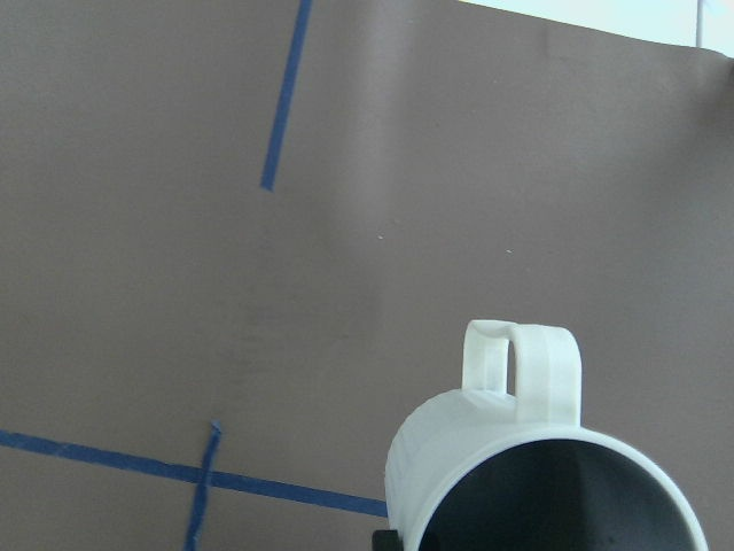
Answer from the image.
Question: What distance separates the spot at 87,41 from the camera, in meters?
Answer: 0.410 m.

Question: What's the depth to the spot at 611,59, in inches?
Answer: 17.2 in.

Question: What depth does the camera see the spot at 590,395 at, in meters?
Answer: 0.384 m.

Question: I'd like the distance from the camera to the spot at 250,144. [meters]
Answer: 0.404 m.

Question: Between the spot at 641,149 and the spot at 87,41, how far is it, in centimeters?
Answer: 44.2 cm.

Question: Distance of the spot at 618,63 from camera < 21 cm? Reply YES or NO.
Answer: NO.

